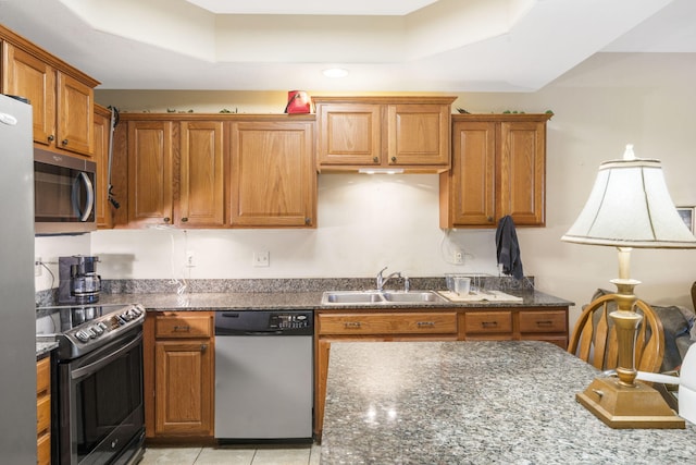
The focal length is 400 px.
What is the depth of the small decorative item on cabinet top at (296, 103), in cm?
289.8
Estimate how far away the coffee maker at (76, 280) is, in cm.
266.2
